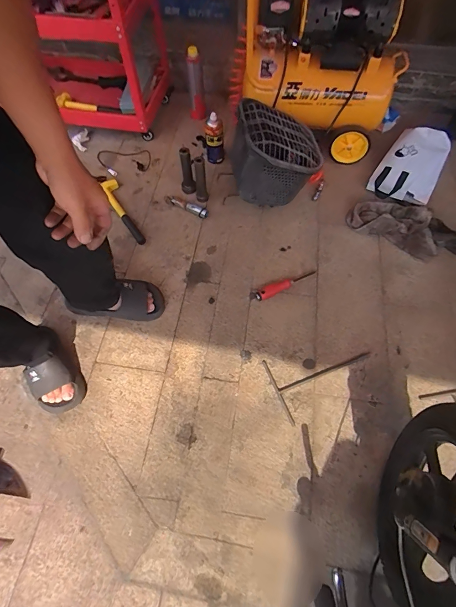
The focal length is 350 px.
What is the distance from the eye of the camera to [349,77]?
1.15 metres

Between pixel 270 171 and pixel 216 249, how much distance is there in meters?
0.29

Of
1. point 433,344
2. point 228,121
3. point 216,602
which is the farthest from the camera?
point 228,121

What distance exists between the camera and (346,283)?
3.575 feet

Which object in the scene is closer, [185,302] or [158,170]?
[185,302]

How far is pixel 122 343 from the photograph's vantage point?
0.98 metres

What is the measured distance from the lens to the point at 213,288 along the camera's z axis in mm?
1054

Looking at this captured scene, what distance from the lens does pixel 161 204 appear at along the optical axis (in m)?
1.20

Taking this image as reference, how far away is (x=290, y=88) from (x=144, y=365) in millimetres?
1013

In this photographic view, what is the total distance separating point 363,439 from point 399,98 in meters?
1.45

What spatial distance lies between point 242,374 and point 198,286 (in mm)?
301

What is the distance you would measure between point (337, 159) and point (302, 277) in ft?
1.82

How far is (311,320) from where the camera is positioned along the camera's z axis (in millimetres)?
1018

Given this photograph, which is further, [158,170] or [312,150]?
[158,170]

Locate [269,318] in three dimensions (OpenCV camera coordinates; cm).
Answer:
(12.2, 4.3, 101.6)

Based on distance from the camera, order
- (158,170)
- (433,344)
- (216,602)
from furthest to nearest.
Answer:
(158,170) → (433,344) → (216,602)

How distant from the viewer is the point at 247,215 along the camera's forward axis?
46.49 inches

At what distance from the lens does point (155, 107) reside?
1.39 m

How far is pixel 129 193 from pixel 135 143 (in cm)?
26.2

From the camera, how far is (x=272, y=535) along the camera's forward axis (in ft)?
2.48

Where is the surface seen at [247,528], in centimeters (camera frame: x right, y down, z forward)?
(4.3, 49.3, 76.4)

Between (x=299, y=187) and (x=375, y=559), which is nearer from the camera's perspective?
(x=375, y=559)

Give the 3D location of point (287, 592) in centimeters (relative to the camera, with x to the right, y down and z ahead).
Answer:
(12.1, 58.7, 70.7)
